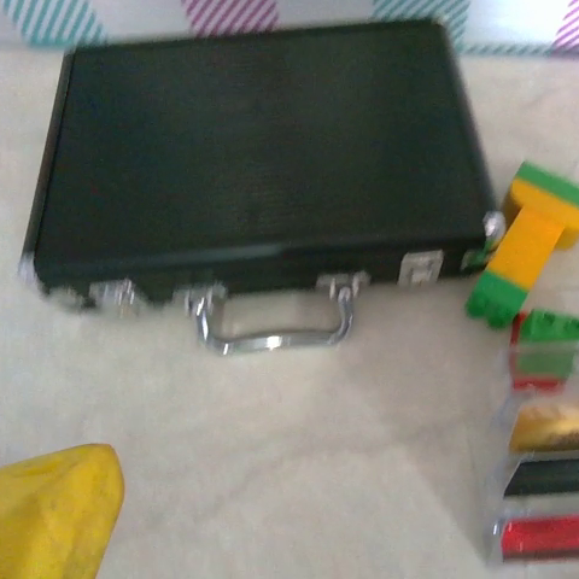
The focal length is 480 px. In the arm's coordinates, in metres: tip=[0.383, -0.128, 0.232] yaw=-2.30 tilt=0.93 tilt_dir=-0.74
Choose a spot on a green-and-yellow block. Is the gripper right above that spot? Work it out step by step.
Green-and-yellow block: pixel (536, 235)
Going straight down, the gripper lands at: (350, 513)
Error right in the image ≈ 0.126 m
Error up in the image ≈ 0.168 m
Image right, in the arm's axes = (cos(yaw), sin(yaw)) = (cos(-2.30), sin(-2.30)) = (-0.666, -0.746)
Image up, in the arm's axes = (-sin(yaw), cos(yaw)) = (0.746, -0.666)
Move = error right × image right + error up × image up = 0.126 × (-0.666, -0.746) + 0.168 × (0.746, -0.666) = (0.041, -0.206) m
New position = tip + move = (0.383, -0.128) + (0.041, -0.206) = (0.424, -0.334) m
Length of the move = √(0.041² + (-0.206)²) = 0.210 m
Lined up (within 0.02 m)? 0.210 ≥ 0.02, so no
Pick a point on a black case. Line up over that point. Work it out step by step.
Black case: pixel (265, 145)
Going straight down, the gripper lands at: (350, 513)
Error right in the image ≈ -0.055 m
Error up in the image ≈ 0.216 m
Image right, in the arm's axes = (cos(yaw), sin(yaw)) = (cos(-2.30), sin(-2.30)) = (-0.666, -0.746)
Image up, in the arm's axes = (-sin(yaw), cos(yaw)) = (0.746, -0.666)
Move = error right × image right + error up × image up = -0.055 × (-0.666, -0.746) + 0.216 × (0.746, -0.666) = (0.198, -0.103) m
New position = tip + move = (0.383, -0.128) + (0.198, -0.103) = (0.581, -0.231) m
Length of the move = √(0.198² + (-0.103)²) = 0.223 m
Lined up before the move (within 0.02 m)? 0.223 ≥ 0.02, so no
